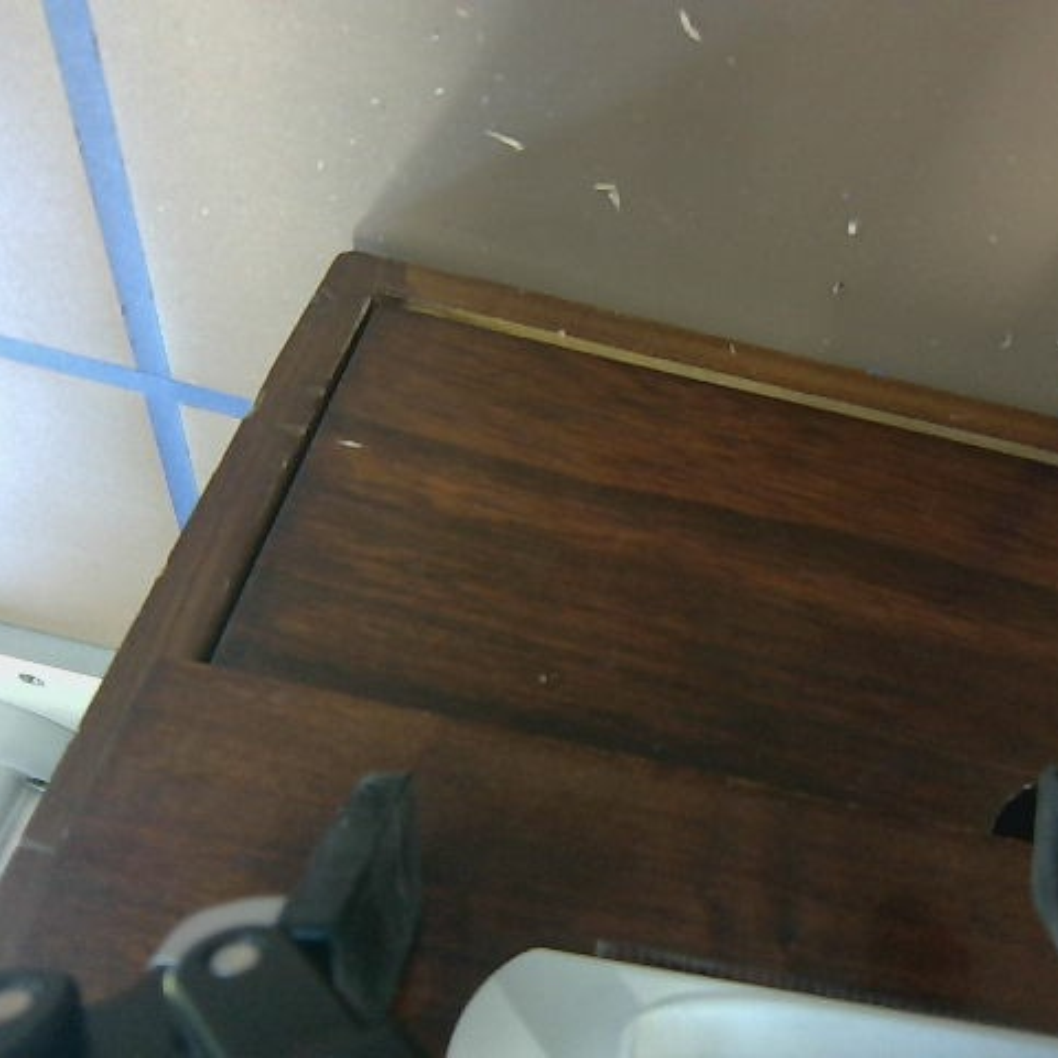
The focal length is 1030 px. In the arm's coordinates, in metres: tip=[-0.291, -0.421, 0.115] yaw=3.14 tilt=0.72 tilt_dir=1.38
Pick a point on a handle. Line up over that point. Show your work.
Handle: pixel (655, 1017)
Spot straight below the gripper: (791, 272)
Error right in the image ≈ -0.005 m
Error up in the image ≈ -0.006 m
Image right, in the arm's axes = (cos(yaw), sin(yaw)) = (cos(3.14), sin(3.14)) = (-1.000, 0.002)
Image up, in the arm's axes = (-sin(yaw), cos(yaw)) = (-0.002, -1.000)
Move = error right × image right + error up × image up = -0.005 × (-1.000, 0.002) + (-0.006) × (-0.002, -1.000) = (0.005, 0.006) m
Target = tip + move = (-0.291, -0.421) + (0.005, 0.006) = (-0.286, -0.415) m
Distance to move = √(0.005² + 0.006²) = 0.008 m
Lined up before moving (within 0.02 m)? 0.008 < 0.02, so yes
